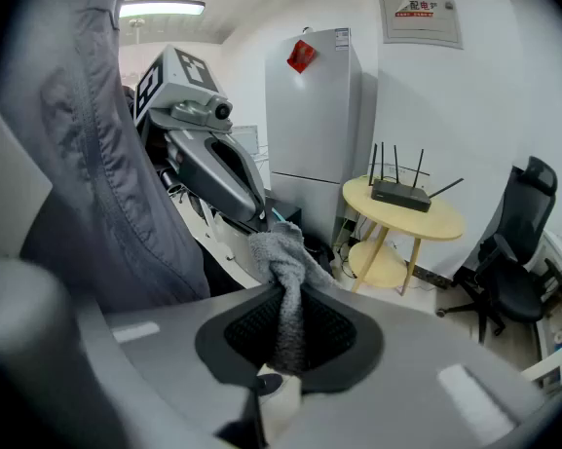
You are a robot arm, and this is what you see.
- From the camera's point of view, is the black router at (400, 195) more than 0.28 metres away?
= Yep.
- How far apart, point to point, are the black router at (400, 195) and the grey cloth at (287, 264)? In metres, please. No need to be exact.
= 0.58
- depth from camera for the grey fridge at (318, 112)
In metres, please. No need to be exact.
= 0.64
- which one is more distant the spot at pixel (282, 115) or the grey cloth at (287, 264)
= spot at pixel (282, 115)
